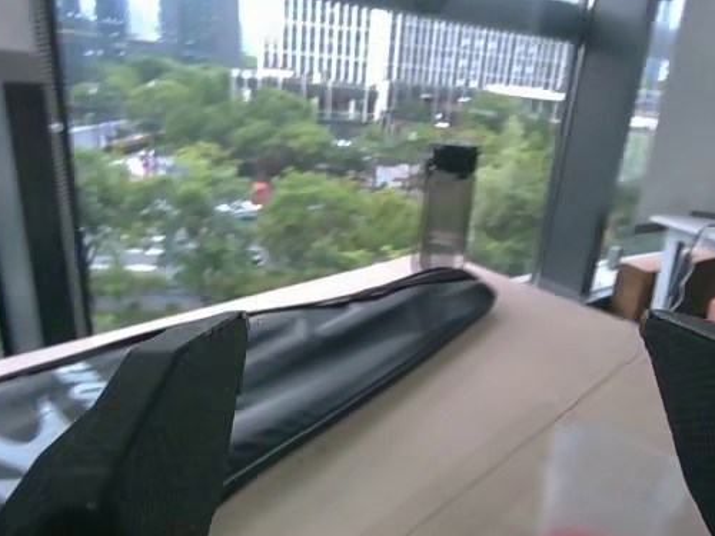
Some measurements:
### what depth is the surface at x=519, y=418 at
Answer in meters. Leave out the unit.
0.487

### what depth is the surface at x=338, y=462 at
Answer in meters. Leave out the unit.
0.418

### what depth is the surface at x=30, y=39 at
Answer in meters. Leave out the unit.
0.681

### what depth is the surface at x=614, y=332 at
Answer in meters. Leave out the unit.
0.677

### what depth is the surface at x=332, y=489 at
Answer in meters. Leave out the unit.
0.392

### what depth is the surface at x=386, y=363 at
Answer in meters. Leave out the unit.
0.507

